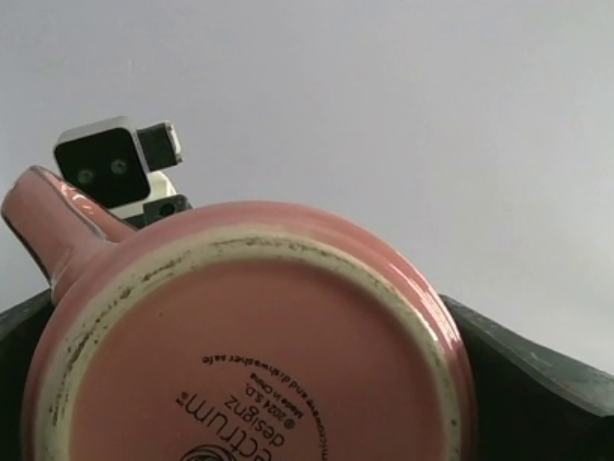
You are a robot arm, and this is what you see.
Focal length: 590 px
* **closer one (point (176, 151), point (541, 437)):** Point (541, 437)
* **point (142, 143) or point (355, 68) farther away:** Point (355, 68)
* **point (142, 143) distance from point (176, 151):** 0.8 inches
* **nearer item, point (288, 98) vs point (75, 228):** Point (75, 228)
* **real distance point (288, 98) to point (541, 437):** 27.3 inches
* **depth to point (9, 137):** 28.7 inches
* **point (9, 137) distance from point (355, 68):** 17.9 inches
